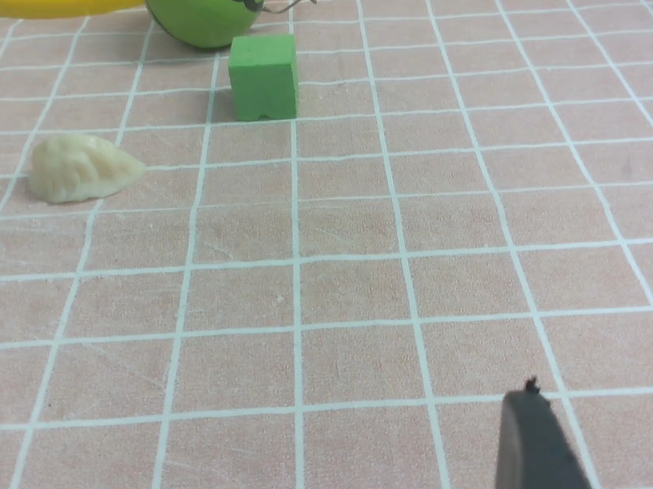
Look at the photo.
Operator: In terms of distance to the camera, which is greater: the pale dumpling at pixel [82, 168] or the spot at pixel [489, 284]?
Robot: pale dumpling at pixel [82, 168]
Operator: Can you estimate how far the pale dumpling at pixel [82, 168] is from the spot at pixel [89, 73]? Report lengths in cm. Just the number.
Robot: 12.8
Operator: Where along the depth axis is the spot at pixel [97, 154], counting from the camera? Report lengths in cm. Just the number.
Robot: 36.2
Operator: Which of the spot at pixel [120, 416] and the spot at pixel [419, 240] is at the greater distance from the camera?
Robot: spot at pixel [419, 240]
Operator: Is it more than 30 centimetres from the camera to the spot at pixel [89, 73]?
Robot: yes
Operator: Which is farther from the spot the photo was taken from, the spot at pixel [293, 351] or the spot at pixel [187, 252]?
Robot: spot at pixel [187, 252]
